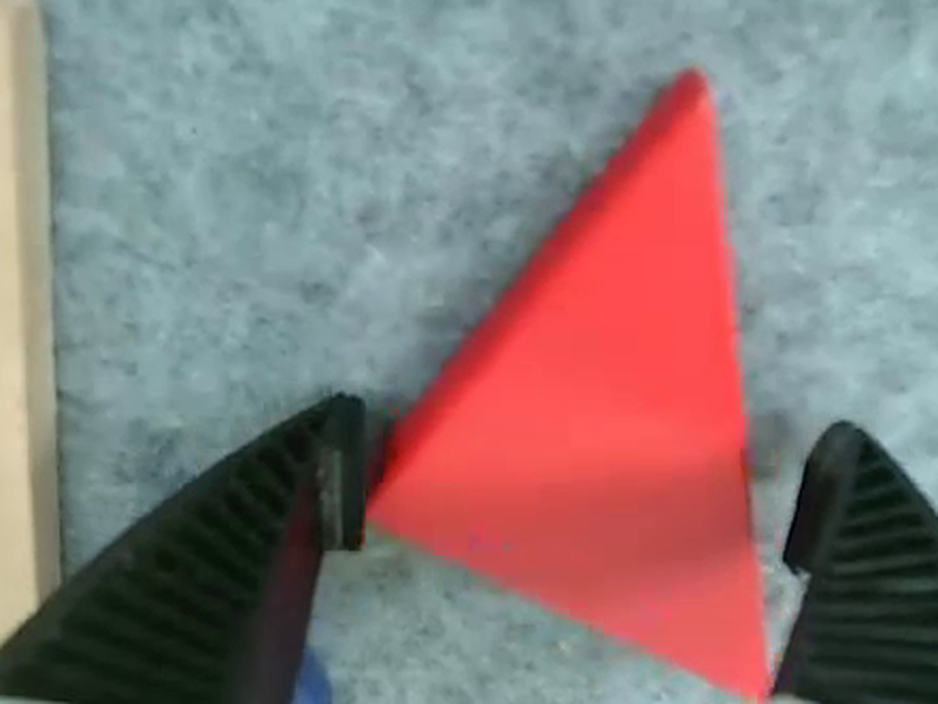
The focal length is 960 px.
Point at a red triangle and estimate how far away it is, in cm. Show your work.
Location: (566, 462)
Edge pixels: (413, 411), (741, 383)
Size in pixels = sqrt((741 - 413)^2 + (411 - 383)^2) = 329 px
Actual size: about 3.8 cm
Distance from the camera = focal length * actual size / size in pixels = 960 * 3.8 / 329 = 11.1 cm
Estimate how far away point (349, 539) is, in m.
0.11
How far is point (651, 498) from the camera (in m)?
0.11
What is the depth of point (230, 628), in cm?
8.6
